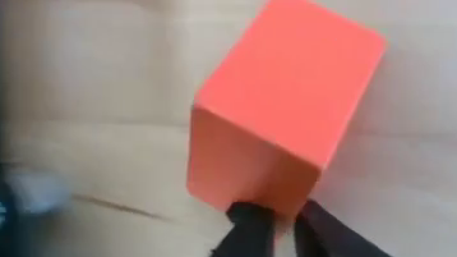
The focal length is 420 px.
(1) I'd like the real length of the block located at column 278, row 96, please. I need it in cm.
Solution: 5.7 cm
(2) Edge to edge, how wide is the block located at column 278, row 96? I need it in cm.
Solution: 2.9 cm
